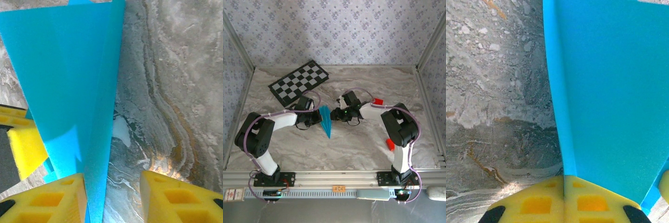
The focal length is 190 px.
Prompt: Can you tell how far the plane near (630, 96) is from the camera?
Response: It's roughly 83 mm from the lens.

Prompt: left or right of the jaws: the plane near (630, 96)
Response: Confirmed: right.

